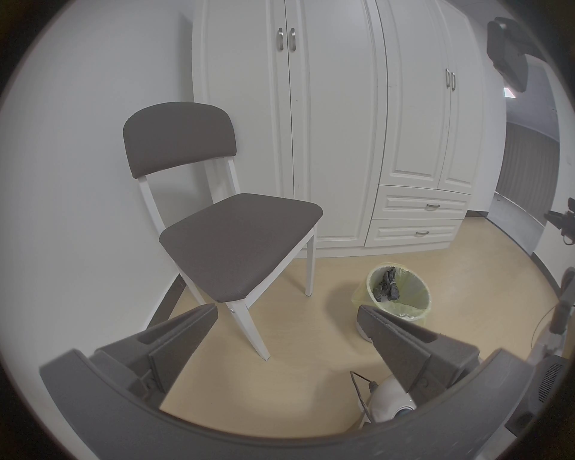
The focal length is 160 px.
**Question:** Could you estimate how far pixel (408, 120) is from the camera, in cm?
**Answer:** 47.5 centimeters

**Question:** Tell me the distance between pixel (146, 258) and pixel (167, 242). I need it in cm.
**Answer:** 32.7 centimeters

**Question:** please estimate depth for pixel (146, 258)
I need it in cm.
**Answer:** 49.9 centimeters

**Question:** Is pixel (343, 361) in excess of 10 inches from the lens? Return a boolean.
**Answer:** true

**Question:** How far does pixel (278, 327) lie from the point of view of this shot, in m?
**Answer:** 0.560 meters

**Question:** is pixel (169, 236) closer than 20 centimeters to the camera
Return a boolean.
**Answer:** false

